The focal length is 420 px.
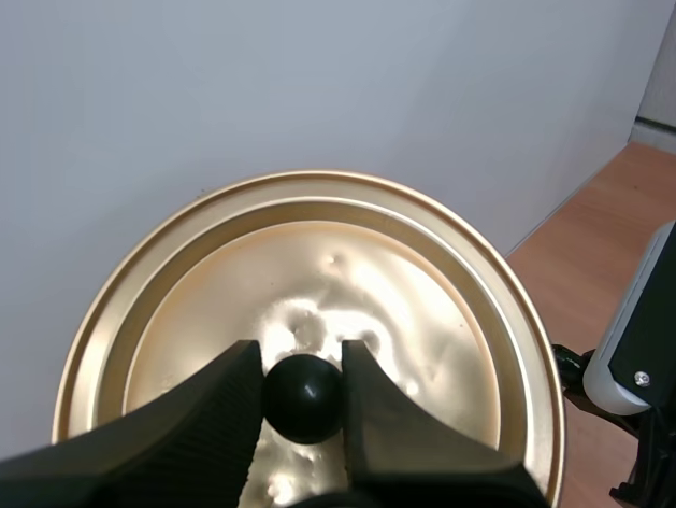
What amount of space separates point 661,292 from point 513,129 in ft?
0.80

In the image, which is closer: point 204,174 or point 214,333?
point 214,333

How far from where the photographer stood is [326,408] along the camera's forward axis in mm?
121

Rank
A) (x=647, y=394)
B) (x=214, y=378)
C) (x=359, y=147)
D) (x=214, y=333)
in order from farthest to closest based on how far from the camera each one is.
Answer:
(x=359, y=147), (x=647, y=394), (x=214, y=333), (x=214, y=378)

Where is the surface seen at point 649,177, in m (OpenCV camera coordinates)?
(0.444, -0.110, 0.581)

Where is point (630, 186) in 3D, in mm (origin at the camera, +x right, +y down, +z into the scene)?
(414, -95, 578)

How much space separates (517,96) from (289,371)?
0.35 m

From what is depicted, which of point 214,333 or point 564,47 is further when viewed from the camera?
point 564,47

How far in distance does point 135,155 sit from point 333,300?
112 millimetres

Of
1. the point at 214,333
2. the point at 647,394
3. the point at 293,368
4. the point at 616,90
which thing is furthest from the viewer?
the point at 616,90

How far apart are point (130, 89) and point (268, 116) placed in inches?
2.73

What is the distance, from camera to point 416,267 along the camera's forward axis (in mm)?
153

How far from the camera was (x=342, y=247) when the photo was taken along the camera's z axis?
156 millimetres

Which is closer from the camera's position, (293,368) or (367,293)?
(293,368)

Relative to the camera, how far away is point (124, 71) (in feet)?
0.54

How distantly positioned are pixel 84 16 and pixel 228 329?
12.1 cm

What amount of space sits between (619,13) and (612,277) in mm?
289

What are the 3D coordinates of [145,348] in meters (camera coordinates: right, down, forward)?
(-0.068, 0.033, 0.149)

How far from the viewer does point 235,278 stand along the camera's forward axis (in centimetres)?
15.4

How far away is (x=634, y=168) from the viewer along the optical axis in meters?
0.60

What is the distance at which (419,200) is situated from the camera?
0.489ft

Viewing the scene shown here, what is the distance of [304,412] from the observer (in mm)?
120

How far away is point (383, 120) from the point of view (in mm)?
278
